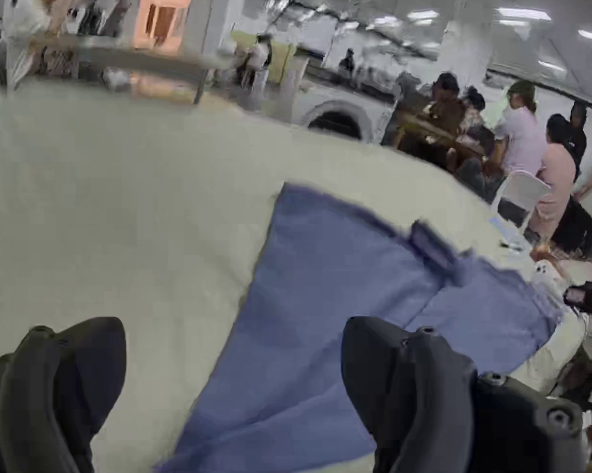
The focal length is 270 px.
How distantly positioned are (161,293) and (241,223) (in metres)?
0.17

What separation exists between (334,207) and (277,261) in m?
0.20

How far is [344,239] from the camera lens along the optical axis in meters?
0.44

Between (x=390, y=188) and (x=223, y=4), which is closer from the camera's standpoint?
(x=390, y=188)

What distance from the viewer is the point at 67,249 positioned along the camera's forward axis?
0.753 ft

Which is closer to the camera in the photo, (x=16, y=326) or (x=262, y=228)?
(x=16, y=326)

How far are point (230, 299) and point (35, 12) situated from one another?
64.27 inches

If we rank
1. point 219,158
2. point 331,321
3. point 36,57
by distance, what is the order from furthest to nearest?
point 36,57, point 219,158, point 331,321

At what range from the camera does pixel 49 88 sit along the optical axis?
614 millimetres

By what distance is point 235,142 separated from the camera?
67.2cm

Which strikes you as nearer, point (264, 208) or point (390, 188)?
point (264, 208)

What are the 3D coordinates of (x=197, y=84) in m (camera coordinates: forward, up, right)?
(1.084, 0.707, -0.435)

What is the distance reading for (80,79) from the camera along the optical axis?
3.406 feet

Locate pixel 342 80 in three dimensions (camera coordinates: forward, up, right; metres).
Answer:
(1.291, 0.797, 0.280)

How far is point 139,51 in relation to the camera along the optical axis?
0.80 m

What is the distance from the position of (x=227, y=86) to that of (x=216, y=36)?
1.16m

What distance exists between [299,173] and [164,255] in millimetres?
419

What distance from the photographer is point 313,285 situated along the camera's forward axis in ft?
1.11

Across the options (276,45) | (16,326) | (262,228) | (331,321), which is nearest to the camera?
(16,326)

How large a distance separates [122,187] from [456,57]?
24.107ft

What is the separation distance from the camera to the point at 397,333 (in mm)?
99

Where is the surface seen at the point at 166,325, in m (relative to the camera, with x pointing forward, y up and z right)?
(0.228, -0.086, -0.114)

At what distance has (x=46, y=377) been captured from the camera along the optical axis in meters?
0.05
